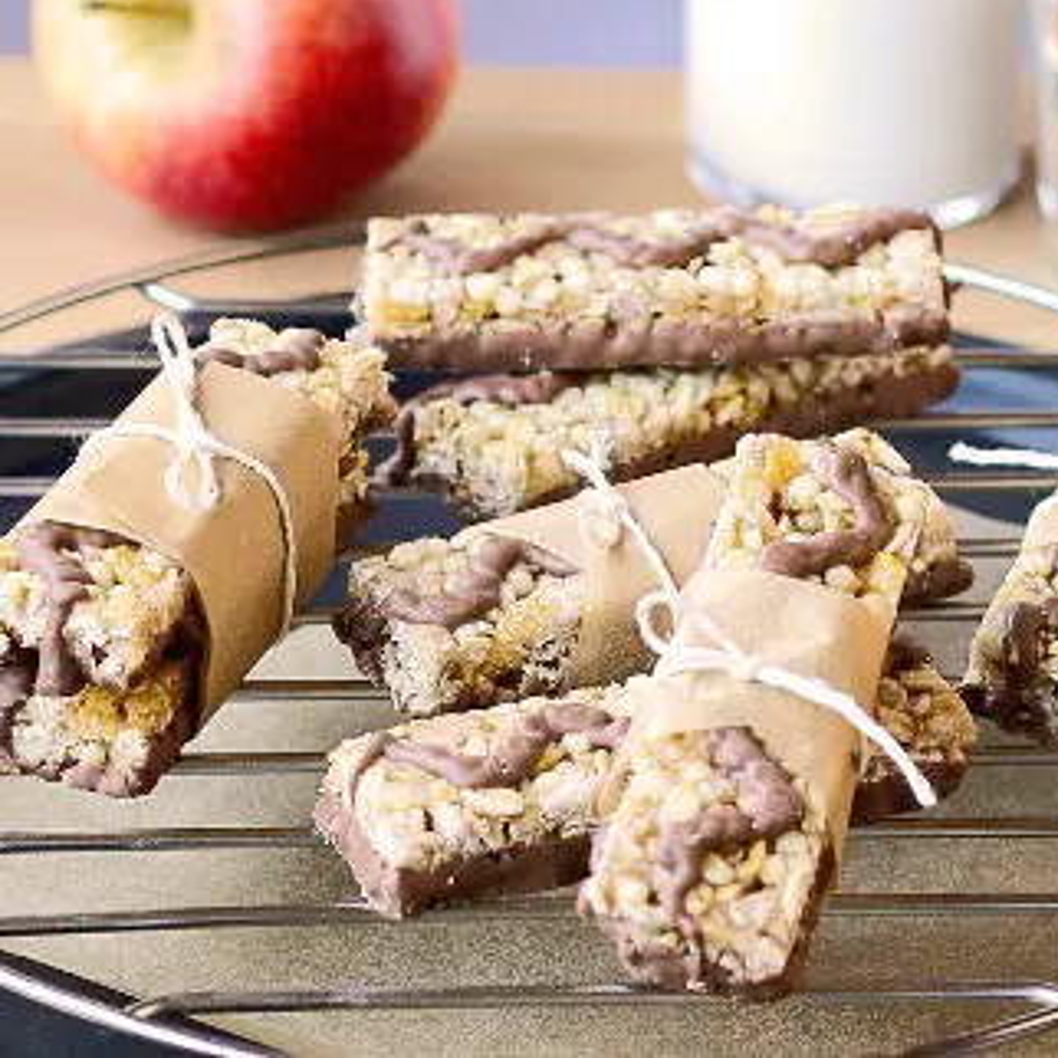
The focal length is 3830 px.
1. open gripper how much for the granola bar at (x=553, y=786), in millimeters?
25 millimeters
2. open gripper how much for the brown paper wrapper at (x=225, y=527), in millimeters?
47 millimeters
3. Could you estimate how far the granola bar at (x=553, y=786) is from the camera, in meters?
0.529 meters
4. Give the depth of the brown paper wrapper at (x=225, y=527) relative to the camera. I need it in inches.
22.1 inches
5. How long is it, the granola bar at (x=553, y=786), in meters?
0.091 meters
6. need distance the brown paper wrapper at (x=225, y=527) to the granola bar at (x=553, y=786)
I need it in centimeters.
6.9 centimeters
